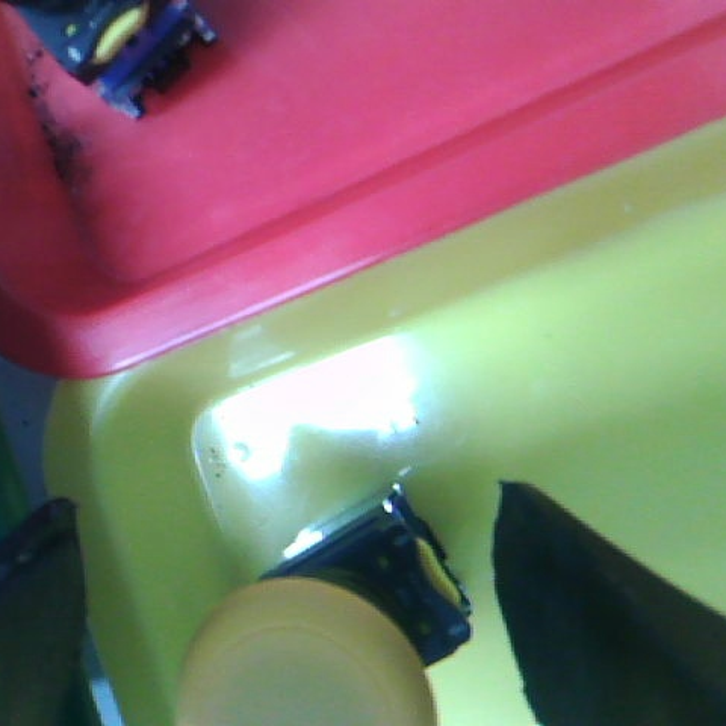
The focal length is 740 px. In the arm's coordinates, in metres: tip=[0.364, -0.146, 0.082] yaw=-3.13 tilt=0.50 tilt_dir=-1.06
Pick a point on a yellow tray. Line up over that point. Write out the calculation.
Yellow tray: at (573, 347)
Going straight down, the gripper lands at: (300, 550)
Gap right in the image ≈ 0.048 m
Gap up in the image ≈ 0.034 m
Image right, in the arm's axes = (cos(yaw), sin(yaw)) = (cos(-3.13), sin(-3.13)) = (-1.000, -0.012)
Image up, in the arm's axes = (-sin(yaw), cos(yaw)) = (0.012, -1.000)
Move = gap right × image right + gap up × image up = 0.048 × (-1.000, -0.012) + 0.034 × (0.012, -1.000) = (-0.048, -0.035) m
Target = tip + move = (0.364, -0.146) + (-0.048, -0.035) = (0.316, -0.181) m
Distance to move = √((-0.048)² + (-0.035)²) = 0.059 m
Already lined up (within 0.02 m)? 0.059 ≥ 0.02, so no
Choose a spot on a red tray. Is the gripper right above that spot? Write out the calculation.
Red tray: at (344, 132)
Going straight down, the gripper lands at: (300, 550)
Gap right in the image ≈ -0.002 m
Gap up in the image ≈ 0.089 m
Image right, in the arm's axes = (cos(yaw), sin(yaw)) = (cos(-3.13), sin(-3.13)) = (-1.000, -0.012)
Image up, in the arm's axes = (-sin(yaw), cos(yaw)) = (0.012, -1.000)
Move = gap right × image right + gap up × image up = -0.002 × (-1.000, -0.012) + 0.089 × (0.012, -1.000) = (0.003, -0.089) m
Target = tip + move = (0.364, -0.146) + (0.003, -0.089) = (0.367, -0.235) m
Distance to move = √(0.003² + (-0.089)²) = 0.089 m
Lined up (within 0.02 m)? 0.089 ≥ 0.02, so no
